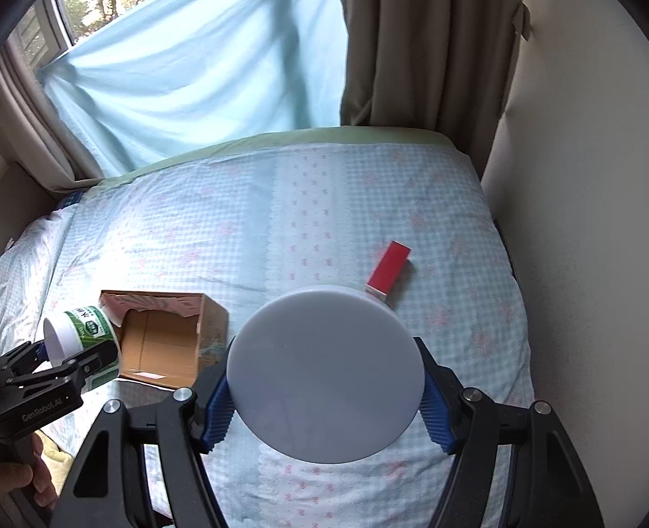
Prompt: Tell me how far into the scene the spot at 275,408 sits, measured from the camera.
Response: 77mm

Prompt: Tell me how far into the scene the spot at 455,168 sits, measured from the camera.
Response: 611mm

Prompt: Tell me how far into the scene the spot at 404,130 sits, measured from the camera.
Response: 696mm

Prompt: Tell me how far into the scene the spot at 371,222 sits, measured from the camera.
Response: 554mm

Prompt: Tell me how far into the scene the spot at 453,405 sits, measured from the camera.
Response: 65mm

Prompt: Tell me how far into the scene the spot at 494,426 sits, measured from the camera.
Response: 52mm

